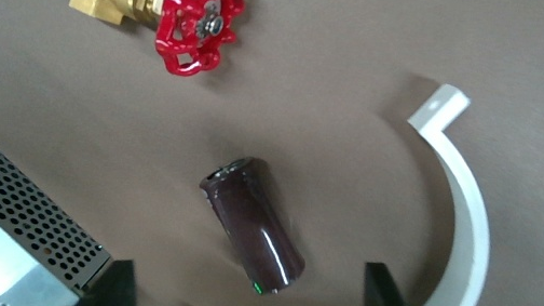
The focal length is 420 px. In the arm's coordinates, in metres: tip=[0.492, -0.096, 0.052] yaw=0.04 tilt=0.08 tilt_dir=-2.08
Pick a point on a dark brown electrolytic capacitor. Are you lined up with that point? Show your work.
Dark brown electrolytic capacitor: at (273, 264)
Where the gripper would land: (257, 246)
Offset right in the image: about 0.008 m
Offset up in the image: about -0.008 m
Image right, in the arm's axes = (cos(yaw), sin(yaw)) = (cos(0.04), sin(0.04)) = (0.999, 0.040)
Image up, in the arm's axes = (-sin(yaw), cos(yaw)) = (-0.040, 0.999)
Move = offset right * image right + offset up * image up = 0.008 * (0.999, 0.040) + (-0.008) * (-0.040, 0.999) = (0.008, -0.008) m
New position = tip + move = (0.492, -0.096) + (0.008, -0.008) = (0.500, -0.104) m
Distance to move = sqrt(0.008^2 + (-0.008)^2) = 0.011 m
Lined up (within 0.02 m)? 0.011 < 0.02, so yes
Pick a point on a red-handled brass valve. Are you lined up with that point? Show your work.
Red-handled brass valve: at (196, 10)
Where the gripper would land: (257, 246)
Offset right in the image: about -0.019 m
Offset up in the image: about 0.108 m
Image right, in the arm's axes = (cos(yaw), sin(yaw)) = (cos(0.04), sin(0.04)) = (0.999, 0.040)
Image up, in the arm's axes = (-sin(yaw), cos(yaw)) = (-0.040, 0.999)
Move = offset right * image right + offset up * image up = -0.019 * (0.999, 0.040) + 0.108 * (-0.040, 0.999) = (-0.023, 0.107) m
New position = tip + move = (0.492, -0.096) + (-0.023, 0.107) = (0.469, 0.011) m
Distance to move = sqrt((-0.023)^2 + 0.107^2) = 0.109 m
Lined up (within 0.02 m)? 0.109 >= 0.02, so no
